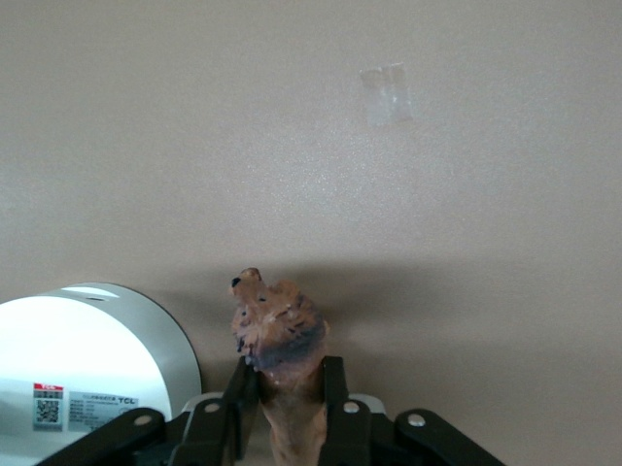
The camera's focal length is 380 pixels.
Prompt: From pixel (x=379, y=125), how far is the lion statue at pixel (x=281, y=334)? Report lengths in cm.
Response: 11.8 cm

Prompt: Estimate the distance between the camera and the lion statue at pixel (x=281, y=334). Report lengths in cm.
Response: 13.2 cm

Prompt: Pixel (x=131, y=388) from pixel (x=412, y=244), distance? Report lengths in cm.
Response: 15.3 cm

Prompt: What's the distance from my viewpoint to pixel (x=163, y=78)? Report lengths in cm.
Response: 19.7 cm

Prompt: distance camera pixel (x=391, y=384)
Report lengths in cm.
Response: 19.8 cm

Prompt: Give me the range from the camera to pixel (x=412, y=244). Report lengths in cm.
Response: 19.4 cm

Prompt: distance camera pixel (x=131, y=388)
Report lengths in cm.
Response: 17.5 cm

